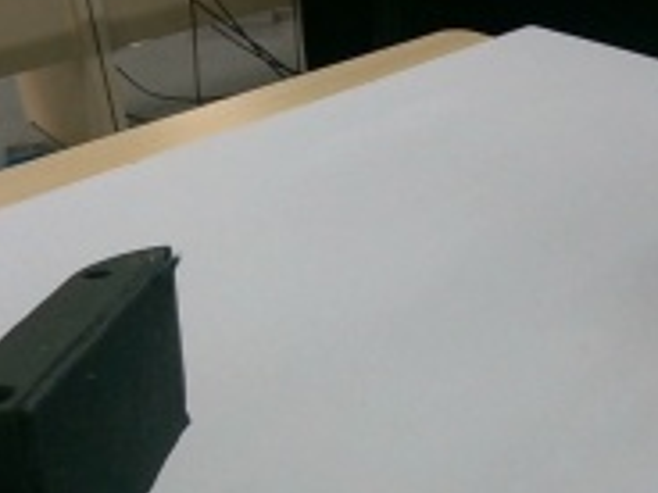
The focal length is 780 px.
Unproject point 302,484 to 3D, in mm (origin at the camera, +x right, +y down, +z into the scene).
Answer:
(-9, 84, 278)

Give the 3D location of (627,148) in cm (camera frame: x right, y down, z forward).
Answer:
(19.3, -6.3, 48.2)

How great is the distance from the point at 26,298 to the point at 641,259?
0.303 meters

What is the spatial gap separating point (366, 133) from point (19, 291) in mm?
239

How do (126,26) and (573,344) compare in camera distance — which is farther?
(126,26)

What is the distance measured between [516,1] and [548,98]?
84.5cm

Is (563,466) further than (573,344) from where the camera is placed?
No

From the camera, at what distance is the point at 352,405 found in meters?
0.309

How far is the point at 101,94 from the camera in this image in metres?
1.819

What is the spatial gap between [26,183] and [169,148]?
96 mm

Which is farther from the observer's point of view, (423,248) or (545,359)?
(423,248)

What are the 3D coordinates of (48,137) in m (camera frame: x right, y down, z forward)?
(-0.753, -0.297, 2.188)

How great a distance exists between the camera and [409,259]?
393 millimetres

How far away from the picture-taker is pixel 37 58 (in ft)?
5.629

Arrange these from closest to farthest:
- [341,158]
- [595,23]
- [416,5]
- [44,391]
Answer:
[44,391], [341,158], [595,23], [416,5]

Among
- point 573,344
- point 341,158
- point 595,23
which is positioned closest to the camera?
point 573,344

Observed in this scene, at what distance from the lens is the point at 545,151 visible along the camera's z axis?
48.6cm

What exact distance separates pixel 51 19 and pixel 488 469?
1649 mm

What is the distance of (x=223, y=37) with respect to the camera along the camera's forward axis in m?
2.075

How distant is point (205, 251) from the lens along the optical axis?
16.26 inches

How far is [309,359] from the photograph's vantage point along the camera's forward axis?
13.16 inches

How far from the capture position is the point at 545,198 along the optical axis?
437mm
